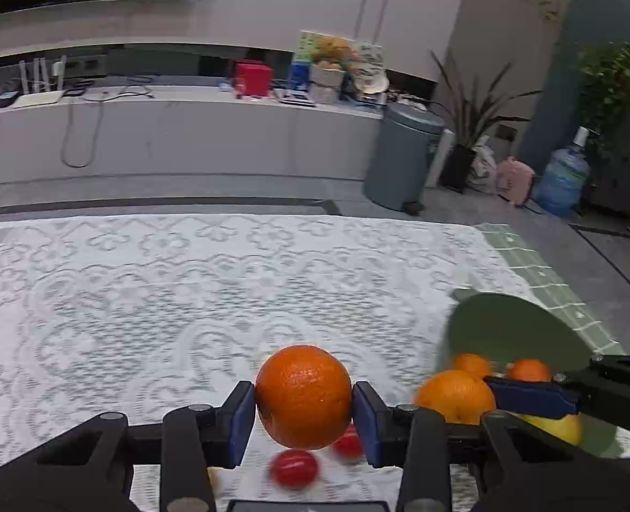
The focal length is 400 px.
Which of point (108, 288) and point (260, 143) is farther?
point (260, 143)

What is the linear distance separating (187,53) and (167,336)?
154.6cm

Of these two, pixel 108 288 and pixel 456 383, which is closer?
pixel 456 383

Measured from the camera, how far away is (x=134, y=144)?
1.382m

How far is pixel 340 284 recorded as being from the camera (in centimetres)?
47.3

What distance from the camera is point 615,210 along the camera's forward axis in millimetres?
2458

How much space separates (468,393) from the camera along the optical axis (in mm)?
178

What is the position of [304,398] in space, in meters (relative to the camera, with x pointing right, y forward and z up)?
(-0.004, 0.135, -0.050)

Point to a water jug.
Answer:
[563, 180]

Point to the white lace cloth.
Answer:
(90, 313)

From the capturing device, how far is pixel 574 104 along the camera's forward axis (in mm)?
2106

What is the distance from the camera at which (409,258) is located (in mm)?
553

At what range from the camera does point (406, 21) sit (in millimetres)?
1638

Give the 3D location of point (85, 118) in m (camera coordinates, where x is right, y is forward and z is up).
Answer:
(-0.829, 1.249, 0.523)

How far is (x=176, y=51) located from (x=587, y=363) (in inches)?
68.62

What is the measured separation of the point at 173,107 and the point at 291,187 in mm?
564

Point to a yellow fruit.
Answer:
[563,426]

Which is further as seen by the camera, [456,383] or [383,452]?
[456,383]

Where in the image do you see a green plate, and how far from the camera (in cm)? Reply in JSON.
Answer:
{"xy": [511, 332], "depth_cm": 38.8}

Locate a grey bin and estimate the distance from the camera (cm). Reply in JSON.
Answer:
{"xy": [406, 161], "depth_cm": 153.0}

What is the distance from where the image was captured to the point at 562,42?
1834mm

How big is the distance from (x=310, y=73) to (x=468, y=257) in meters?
1.330
